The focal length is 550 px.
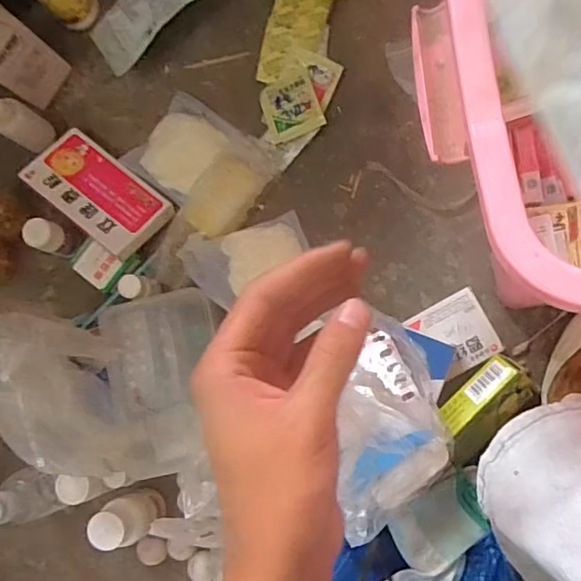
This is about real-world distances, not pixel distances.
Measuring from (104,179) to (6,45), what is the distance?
0.146 m

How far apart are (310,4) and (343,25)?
0.039 meters

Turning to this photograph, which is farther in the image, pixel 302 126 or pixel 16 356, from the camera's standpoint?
pixel 302 126

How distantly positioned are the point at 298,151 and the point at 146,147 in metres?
0.163

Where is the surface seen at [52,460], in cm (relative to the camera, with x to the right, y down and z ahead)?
(-19.3, 14.0, 45.8)

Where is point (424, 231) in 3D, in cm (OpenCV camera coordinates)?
(13.7, -5.8, 55.9)

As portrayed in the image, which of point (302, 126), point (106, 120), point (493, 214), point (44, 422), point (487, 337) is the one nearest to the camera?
point (493, 214)

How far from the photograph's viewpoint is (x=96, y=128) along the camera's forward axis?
65.9cm

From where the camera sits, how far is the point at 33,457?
0.460 meters

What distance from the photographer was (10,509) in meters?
0.523

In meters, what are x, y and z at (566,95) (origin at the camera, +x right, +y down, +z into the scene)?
(0.140, -0.098, 0.278)

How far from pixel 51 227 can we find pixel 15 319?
14.0 centimetres

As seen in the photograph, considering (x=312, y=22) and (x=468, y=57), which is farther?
(x=312, y=22)

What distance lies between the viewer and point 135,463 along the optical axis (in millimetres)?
545

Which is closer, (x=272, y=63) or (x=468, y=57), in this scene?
(x=468, y=57)

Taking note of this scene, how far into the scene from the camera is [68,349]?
0.491 metres

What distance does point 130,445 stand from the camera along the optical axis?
51.5 cm

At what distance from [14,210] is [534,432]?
0.557 metres

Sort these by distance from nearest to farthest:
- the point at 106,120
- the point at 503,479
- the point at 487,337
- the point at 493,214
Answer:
the point at 493,214, the point at 503,479, the point at 487,337, the point at 106,120

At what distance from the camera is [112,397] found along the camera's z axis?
538 mm

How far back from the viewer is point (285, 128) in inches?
23.37

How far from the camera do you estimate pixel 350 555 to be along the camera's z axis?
1.583ft

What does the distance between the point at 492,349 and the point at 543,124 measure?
0.861 ft
